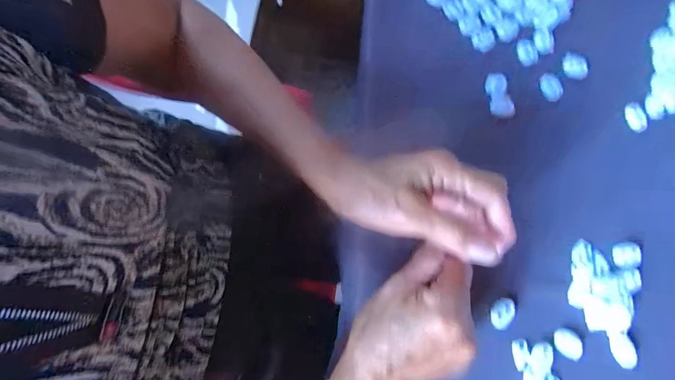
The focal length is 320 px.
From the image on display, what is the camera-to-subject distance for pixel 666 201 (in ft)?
1.096

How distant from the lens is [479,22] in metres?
0.328

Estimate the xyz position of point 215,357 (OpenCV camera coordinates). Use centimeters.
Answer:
(-13.7, 18.8, 35.4)

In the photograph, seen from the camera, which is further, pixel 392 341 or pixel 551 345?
pixel 551 345

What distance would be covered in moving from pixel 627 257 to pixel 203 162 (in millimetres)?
391

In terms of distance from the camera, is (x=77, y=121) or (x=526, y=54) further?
(x=526, y=54)

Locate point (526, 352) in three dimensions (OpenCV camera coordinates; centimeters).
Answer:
(15.8, 13.7, 26.5)

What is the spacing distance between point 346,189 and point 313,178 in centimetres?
2.9

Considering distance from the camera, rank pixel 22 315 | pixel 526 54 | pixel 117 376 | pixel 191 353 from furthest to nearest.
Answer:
pixel 526 54, pixel 191 353, pixel 117 376, pixel 22 315

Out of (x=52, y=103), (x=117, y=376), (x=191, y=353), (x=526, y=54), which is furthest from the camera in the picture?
(x=526, y=54)

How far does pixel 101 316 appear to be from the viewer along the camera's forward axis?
185 mm

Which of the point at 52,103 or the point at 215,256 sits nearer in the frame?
the point at 52,103

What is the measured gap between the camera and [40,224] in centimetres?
15.5

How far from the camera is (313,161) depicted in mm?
230

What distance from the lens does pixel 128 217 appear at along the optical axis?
0.634ft

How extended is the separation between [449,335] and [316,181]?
13.4 centimetres

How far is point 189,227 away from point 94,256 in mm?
76

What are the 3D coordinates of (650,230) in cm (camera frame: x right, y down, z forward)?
(34.0, 4.4, 34.3)

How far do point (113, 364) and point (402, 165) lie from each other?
22.1 centimetres

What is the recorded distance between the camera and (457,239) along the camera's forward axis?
194 mm

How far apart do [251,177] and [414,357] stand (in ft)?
0.743

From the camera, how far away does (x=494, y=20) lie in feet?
1.081

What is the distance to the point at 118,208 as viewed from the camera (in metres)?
0.188
